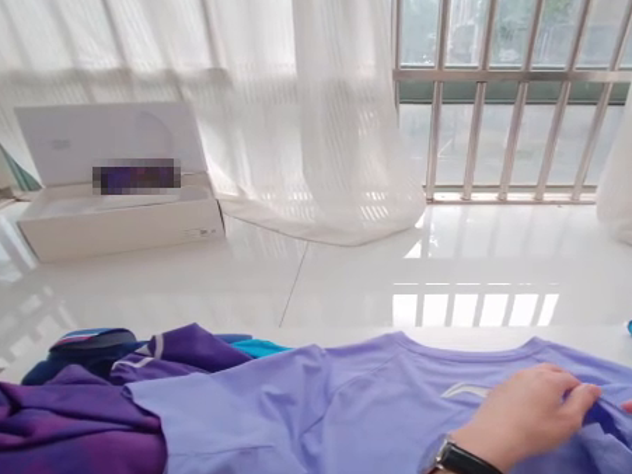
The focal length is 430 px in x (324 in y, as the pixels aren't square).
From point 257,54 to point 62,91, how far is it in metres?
0.487

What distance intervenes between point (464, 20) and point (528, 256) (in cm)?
84.9

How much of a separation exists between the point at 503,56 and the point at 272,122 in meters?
0.554

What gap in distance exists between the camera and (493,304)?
1391mm

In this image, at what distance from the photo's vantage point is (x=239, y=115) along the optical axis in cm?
102.8

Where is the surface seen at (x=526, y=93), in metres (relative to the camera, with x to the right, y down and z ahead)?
(0.497, -0.447, 0.939)

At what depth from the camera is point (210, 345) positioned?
0.494 m

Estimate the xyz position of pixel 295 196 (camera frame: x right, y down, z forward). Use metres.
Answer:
(-0.040, -0.129, 1.066)

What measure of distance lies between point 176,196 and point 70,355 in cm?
65.0

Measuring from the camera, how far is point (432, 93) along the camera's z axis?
973 millimetres

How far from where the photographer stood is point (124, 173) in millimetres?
1142

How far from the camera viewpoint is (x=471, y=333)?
4.881 ft

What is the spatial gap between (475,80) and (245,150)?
58.2 centimetres

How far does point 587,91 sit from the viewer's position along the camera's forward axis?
37.78 inches

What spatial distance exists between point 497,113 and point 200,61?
0.689 metres

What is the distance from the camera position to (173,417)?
362mm

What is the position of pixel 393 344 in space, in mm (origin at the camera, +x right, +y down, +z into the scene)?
(96, 168, 513)

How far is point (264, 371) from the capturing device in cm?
46.7
